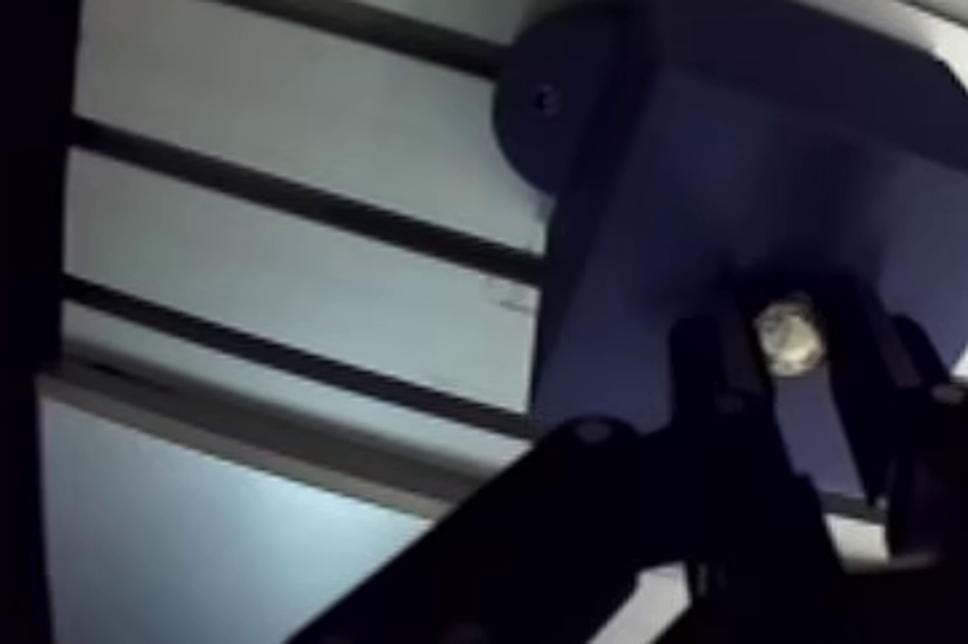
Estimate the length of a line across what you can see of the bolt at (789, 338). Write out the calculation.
Actual size ≈ 1.4 cm
Endpoints: (776, 304), (804, 376)
Size in pixels = √((804 - 776)² + (376 - 304)²) = 77 px
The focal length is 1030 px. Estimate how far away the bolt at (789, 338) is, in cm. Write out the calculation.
Depth = focal length × actual size / size in pixels = 1030 × 1.4 / 77 = 18.7 cm
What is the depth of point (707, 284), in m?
0.177
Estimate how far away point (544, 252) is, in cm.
24.0
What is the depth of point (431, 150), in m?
0.245
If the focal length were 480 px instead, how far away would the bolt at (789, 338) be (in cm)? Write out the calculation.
Depth = focal length × actual size / size in pixels = 480 × 1.4 / 77 = 8.7 cm
